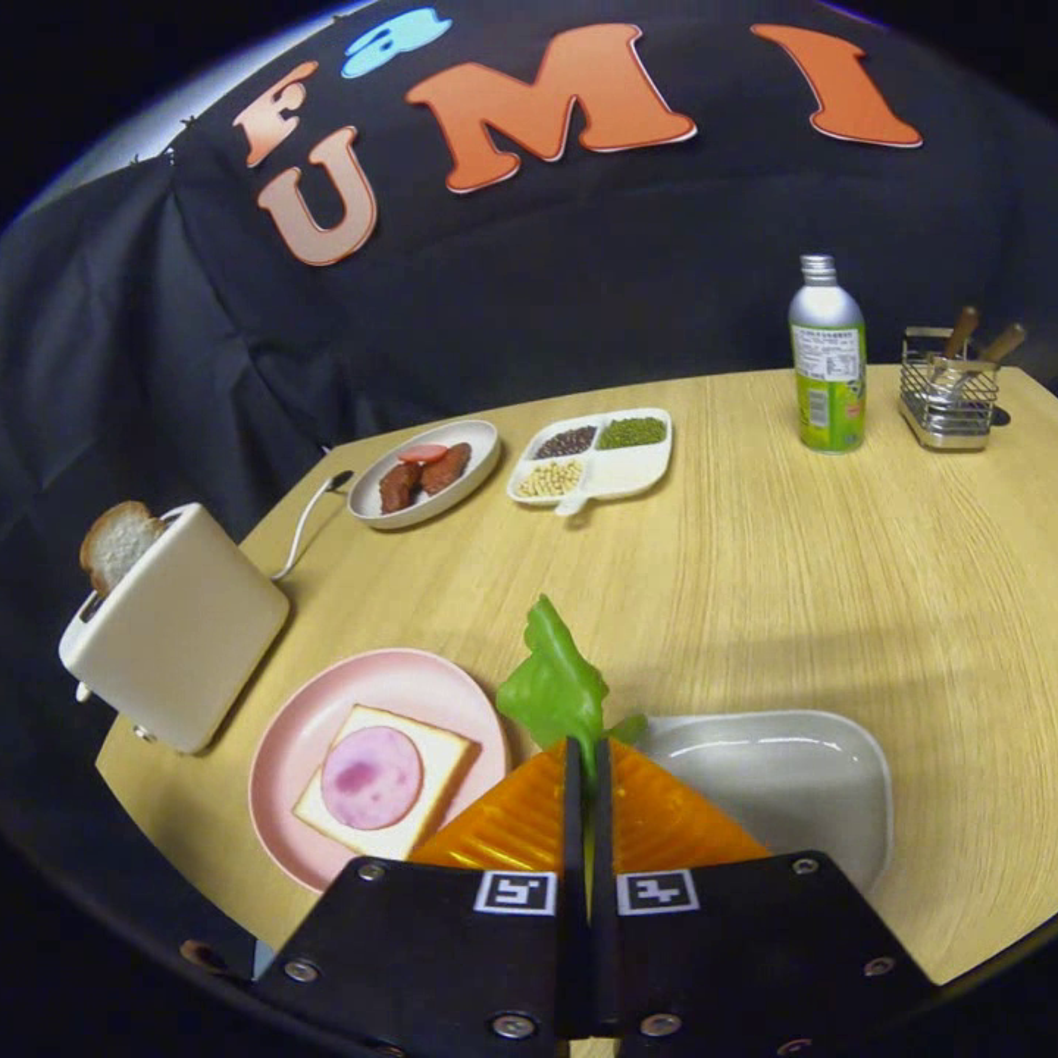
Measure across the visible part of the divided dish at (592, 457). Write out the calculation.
True span ≈ 16.7 cm
Edges: (509, 482), (673, 441)
Span in the image = √((673 - 509)² + (482 - 441)²) = 169 px
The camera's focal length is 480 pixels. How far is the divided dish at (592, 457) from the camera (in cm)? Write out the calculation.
Distance = focal length · true span / span in the image = 480 · 16.7 / 169 = 47.4 cm
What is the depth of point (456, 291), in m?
0.670
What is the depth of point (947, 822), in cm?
14.5
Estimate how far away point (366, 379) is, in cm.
90.3
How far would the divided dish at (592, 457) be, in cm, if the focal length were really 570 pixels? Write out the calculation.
Distance = focal length · true span / span in the image = 570 · 16.7 / 169 = 56.3 cm
